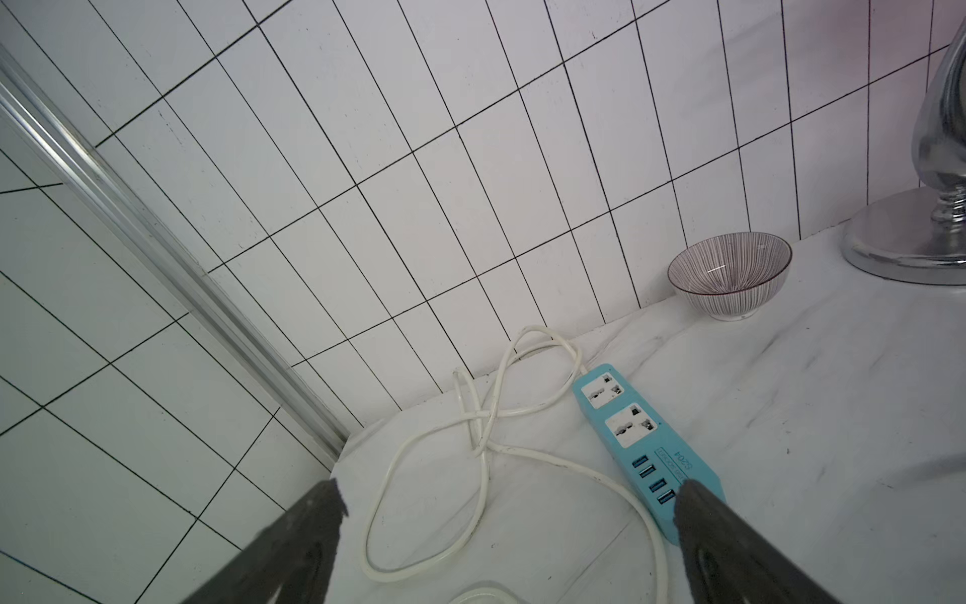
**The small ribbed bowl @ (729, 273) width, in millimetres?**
Close to 112 millimetres.

